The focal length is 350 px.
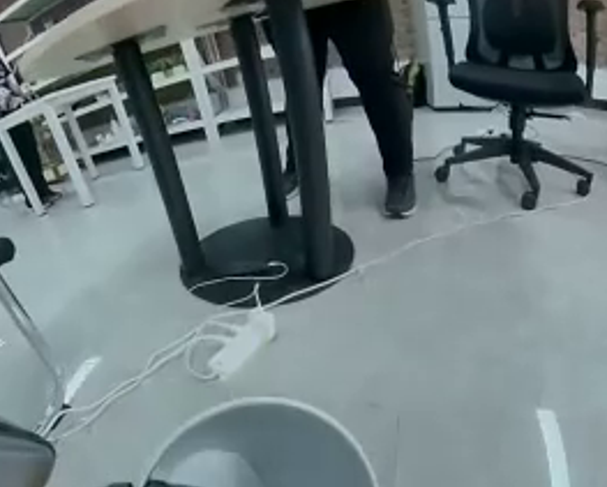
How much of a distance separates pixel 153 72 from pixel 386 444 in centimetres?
338.2

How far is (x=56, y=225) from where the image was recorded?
1807 millimetres

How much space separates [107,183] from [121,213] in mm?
856

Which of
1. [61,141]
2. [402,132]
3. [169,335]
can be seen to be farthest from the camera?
[61,141]

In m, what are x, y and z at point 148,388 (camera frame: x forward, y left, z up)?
(0.686, 0.329, -0.327)

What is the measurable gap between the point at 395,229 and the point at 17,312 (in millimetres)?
1159

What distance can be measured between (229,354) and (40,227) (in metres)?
1.858

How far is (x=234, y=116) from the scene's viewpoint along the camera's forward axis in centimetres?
296.1

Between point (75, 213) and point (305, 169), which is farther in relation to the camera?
point (75, 213)

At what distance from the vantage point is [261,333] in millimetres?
810

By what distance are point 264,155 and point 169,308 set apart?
2.011 ft

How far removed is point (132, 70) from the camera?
2.640 feet

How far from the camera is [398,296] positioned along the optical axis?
0.964 m

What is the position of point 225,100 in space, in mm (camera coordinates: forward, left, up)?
(3143, 625, 1306)

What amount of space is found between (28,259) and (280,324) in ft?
4.676

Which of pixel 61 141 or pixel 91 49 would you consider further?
pixel 61 141

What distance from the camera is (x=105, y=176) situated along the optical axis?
265.9 centimetres

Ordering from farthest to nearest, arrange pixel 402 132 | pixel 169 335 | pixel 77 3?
1. pixel 77 3
2. pixel 402 132
3. pixel 169 335

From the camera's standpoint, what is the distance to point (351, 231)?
4.223 feet

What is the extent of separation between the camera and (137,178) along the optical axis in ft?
7.783

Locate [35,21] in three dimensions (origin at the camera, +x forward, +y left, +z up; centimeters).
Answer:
(282.6, 250.6, 260.7)

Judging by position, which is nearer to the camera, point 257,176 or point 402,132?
point 402,132

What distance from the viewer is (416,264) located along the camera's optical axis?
1.089m
